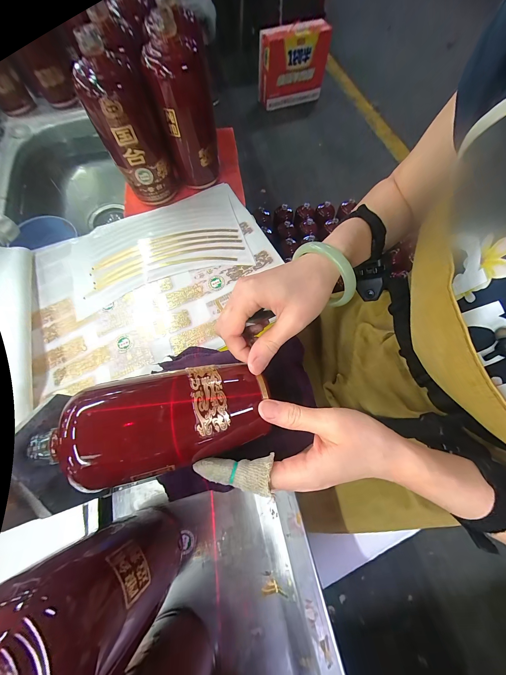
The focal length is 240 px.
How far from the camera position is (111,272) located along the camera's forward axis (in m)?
0.37

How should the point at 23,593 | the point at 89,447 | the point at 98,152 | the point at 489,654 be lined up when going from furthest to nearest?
the point at 489,654 > the point at 98,152 > the point at 89,447 > the point at 23,593

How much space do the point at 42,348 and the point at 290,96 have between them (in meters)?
2.75

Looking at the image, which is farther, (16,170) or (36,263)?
(16,170)

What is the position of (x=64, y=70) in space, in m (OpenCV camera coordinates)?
(-0.389, -0.549, 0.494)

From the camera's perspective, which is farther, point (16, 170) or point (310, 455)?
point (16, 170)

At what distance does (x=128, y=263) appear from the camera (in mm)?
374

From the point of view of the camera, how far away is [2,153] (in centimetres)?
50.9

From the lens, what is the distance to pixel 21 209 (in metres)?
0.48

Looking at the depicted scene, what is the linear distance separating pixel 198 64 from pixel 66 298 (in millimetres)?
388

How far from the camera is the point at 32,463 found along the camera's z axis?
18.2cm

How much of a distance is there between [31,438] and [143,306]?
7.99 inches

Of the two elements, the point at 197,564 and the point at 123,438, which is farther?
the point at 197,564

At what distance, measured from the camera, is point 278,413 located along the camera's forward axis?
0.20m

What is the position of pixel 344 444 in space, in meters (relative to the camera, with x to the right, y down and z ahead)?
(0.072, 0.083, 0.187)

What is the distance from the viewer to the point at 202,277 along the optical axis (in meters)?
0.36

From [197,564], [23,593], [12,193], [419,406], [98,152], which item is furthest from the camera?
[98,152]

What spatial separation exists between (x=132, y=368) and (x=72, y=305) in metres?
0.14

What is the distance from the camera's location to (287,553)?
24.5cm

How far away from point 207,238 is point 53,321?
10.12 inches

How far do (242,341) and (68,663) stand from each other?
207 millimetres

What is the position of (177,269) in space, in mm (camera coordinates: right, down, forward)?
(-116, -104, 368)

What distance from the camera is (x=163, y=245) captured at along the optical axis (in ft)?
1.26
